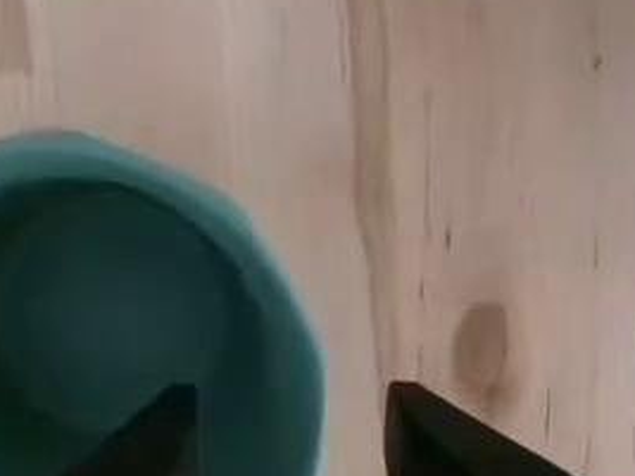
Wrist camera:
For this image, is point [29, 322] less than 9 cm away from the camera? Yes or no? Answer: no
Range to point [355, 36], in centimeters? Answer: 21
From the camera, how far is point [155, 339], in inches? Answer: 8
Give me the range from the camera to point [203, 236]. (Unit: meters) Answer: 0.21
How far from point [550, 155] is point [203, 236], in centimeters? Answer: 10
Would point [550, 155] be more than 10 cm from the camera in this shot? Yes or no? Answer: yes
